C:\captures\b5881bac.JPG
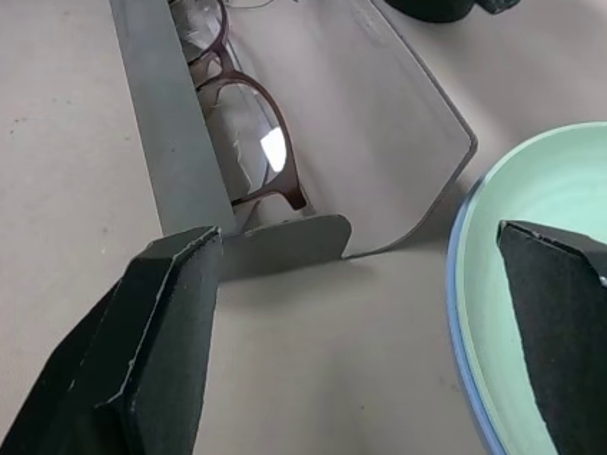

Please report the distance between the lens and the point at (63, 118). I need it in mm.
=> 207
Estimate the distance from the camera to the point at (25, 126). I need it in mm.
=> 201
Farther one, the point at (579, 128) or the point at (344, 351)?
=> point at (579, 128)
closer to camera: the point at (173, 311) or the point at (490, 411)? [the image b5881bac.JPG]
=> point at (173, 311)
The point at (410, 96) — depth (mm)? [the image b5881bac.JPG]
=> 190
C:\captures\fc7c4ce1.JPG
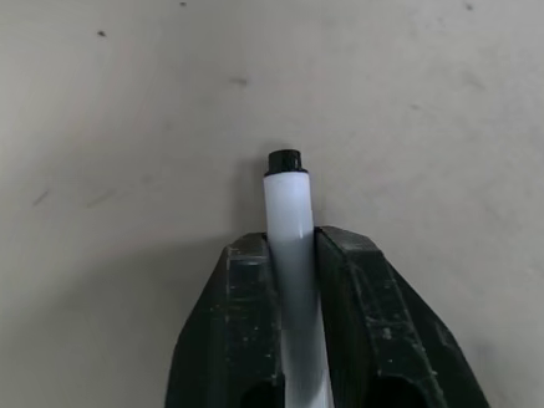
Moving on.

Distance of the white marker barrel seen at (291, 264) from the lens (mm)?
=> 97
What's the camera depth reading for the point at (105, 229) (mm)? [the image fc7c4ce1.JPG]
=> 111
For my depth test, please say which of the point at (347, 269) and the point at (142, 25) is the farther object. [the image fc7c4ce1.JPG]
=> point at (142, 25)
